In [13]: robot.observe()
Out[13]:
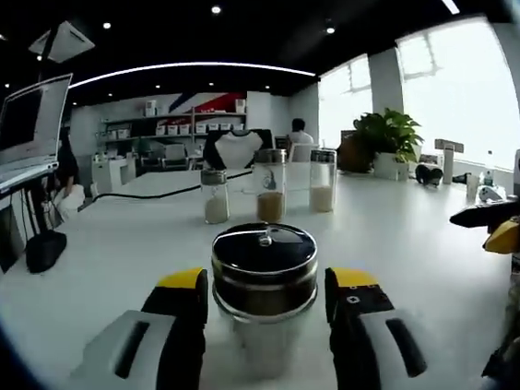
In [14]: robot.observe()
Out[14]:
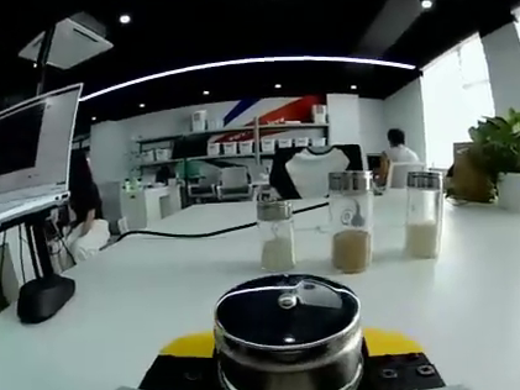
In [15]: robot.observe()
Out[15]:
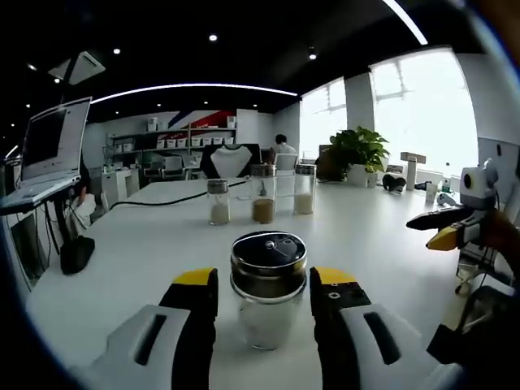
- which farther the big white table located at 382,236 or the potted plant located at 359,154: the potted plant
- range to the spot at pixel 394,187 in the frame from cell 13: 0.614 m
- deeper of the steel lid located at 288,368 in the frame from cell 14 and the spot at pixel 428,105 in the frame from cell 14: the spot at pixel 428,105 in the frame from cell 14
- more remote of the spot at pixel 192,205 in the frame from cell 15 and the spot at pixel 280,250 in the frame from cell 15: the spot at pixel 192,205 in the frame from cell 15
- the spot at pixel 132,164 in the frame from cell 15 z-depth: 3.923 m
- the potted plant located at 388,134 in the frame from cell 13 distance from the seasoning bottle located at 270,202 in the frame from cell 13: 0.761 m
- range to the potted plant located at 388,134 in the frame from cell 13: 0.726 m
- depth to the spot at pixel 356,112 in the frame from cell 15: 2.435 m
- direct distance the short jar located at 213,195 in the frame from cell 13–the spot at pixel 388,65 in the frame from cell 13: 3.118 m
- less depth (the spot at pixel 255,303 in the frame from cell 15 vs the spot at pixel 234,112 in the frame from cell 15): the spot at pixel 255,303 in the frame from cell 15
